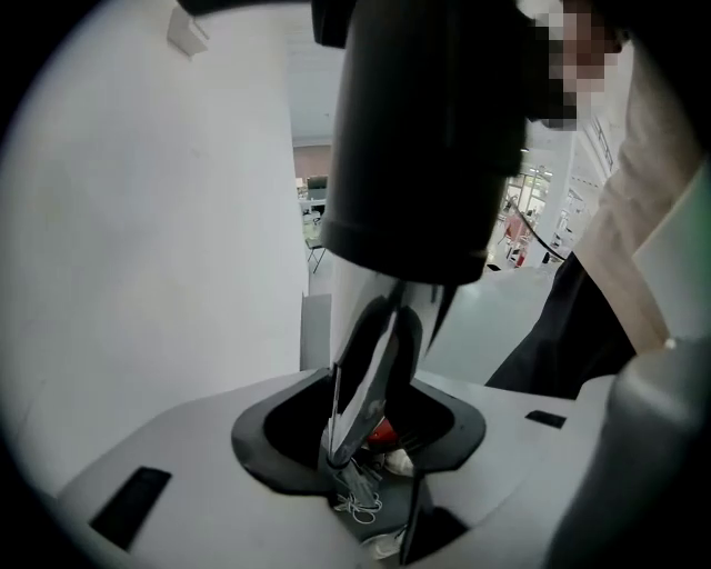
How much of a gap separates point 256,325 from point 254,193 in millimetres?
478

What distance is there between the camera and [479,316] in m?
1.263

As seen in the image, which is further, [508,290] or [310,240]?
[310,240]

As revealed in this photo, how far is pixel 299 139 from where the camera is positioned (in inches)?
151.80

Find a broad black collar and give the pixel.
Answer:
(280, 458)

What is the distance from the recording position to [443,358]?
988mm

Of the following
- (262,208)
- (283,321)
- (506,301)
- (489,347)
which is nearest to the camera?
(262,208)

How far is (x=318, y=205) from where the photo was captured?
3.468 m

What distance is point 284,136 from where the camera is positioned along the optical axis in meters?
1.112

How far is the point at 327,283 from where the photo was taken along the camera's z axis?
6.889 feet

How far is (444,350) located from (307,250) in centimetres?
219.3

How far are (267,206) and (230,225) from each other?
39.7 cm

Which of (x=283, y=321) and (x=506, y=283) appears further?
(x=506, y=283)

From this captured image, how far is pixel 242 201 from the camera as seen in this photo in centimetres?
43.0

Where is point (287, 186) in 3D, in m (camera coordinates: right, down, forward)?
(-0.561, -0.807, 1.197)

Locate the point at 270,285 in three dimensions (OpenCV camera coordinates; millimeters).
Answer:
(-358, 1, 658)

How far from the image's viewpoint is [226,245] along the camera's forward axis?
0.337m

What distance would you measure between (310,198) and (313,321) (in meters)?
3.031
